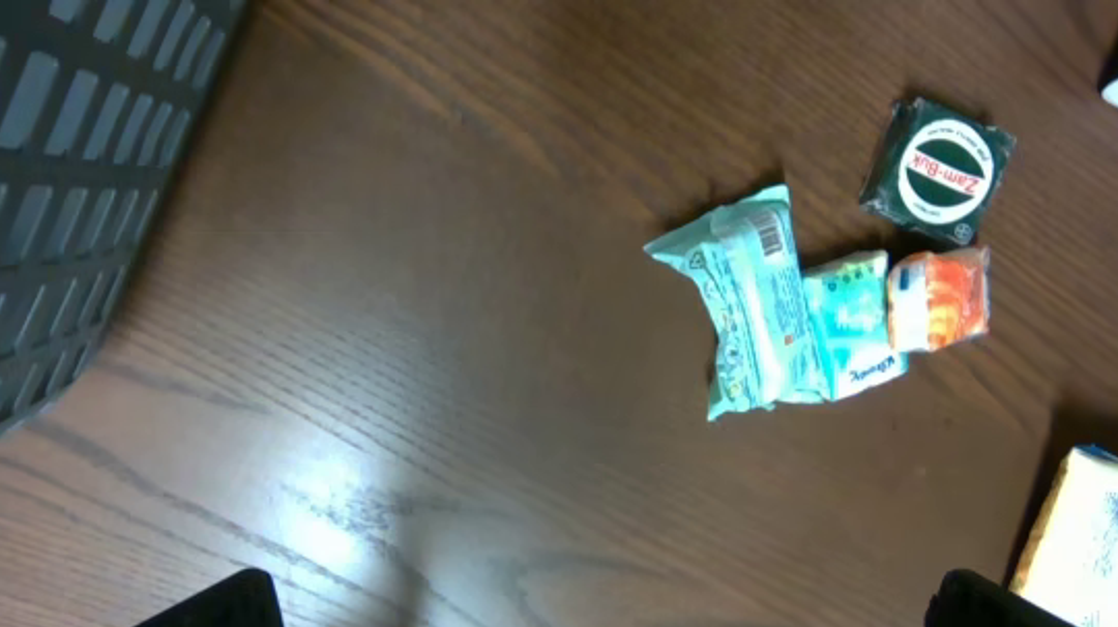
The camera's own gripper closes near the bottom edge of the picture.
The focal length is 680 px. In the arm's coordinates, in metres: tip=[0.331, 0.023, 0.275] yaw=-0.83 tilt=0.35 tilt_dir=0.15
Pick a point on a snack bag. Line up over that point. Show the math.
Snack bag: pixel (936, 280)
Spot straight below the gripper: (495, 349)
Error right in the image: about 0.230 m
Error up in the image: about 0.040 m
Image right, in the arm's axes = (cos(yaw), sin(yaw)) = (cos(-0.83), sin(-0.83)) = (0.675, -0.738)
Image up, in the arm's axes = (-sin(yaw), cos(yaw)) = (0.738, 0.675)
Move = error right * image right + error up * image up = 0.230 * (0.675, -0.738) + 0.040 * (0.738, 0.675) = (0.185, -0.143) m
Target = tip + move = (0.331, 0.023) + (0.185, -0.143) = (0.516, -0.120) m
Distance to move = sqrt(0.185^2 + (-0.143)^2) = 0.234 m
Lined up before moving (within 0.02 m)? 0.234 >= 0.02, so no
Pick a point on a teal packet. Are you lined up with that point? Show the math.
Teal packet: pixel (729, 249)
Spot straight below the gripper: (495, 349)
Error right in the image: about 0.118 m
Error up in the image: about 0.055 m
Image right, in the arm's axes = (cos(yaw), sin(yaw)) = (cos(-0.83), sin(-0.83)) = (0.675, -0.738)
Image up, in the arm's axes = (-sin(yaw), cos(yaw)) = (0.738, 0.675)
Move = error right * image right + error up * image up = 0.118 * (0.675, -0.738) + 0.055 * (0.738, 0.675) = (0.120, -0.050) m
Target = tip + move = (0.331, 0.023) + (0.120, -0.050) = (0.451, -0.027) m
Distance to move = sqrt(0.120^2 + (-0.050)^2) = 0.130 m
Lined up (within 0.02 m)? 0.130 >= 0.02, so no
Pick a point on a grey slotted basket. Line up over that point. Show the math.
Grey slotted basket: pixel (71, 79)
Spot straight below the gripper: (495, 349)
Error right in the image: about -0.131 m
Error up in the image: about 0.101 m
Image right, in the arm's axes = (cos(yaw), sin(yaw)) = (cos(-0.83), sin(-0.83)) = (0.675, -0.738)
Image up, in the arm's axes = (-sin(yaw), cos(yaw)) = (0.738, 0.675)
Move = error right * image right + error up * image up = -0.131 * (0.675, -0.738) + 0.101 * (0.738, 0.675) = (-0.014, 0.165) m
Target = tip + move = (0.331, 0.023) + (-0.014, 0.165) = (0.317, 0.188) m
Distance to move = sqrt((-0.014)^2 + 0.165^2) = 0.166 m
Lined up before moving (within 0.02 m)? 0.166 >= 0.02, so no
